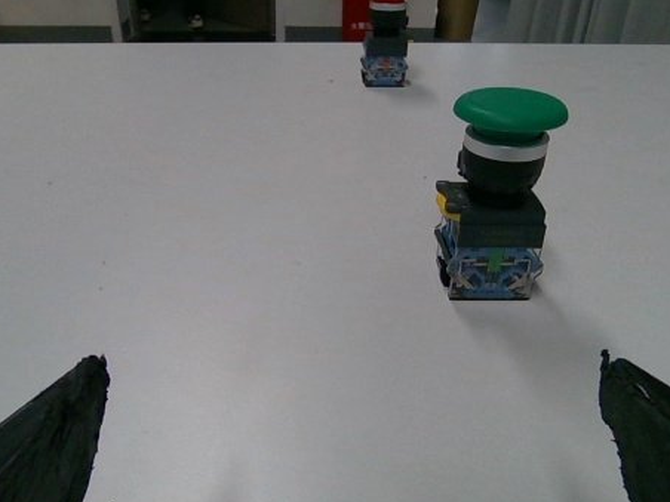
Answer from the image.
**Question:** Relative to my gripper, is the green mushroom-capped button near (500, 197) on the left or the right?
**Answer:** I'd say right.

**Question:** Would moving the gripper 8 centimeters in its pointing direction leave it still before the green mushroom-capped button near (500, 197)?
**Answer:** yes

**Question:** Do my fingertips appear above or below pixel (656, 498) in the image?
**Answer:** The fingertips appear above pixel (656, 498) in the image.

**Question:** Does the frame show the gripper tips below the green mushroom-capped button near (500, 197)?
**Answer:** Yes.

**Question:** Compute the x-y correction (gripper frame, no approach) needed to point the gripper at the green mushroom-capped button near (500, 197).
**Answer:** Go 6.8 centimeters to the right and 2.6 centimeters down.

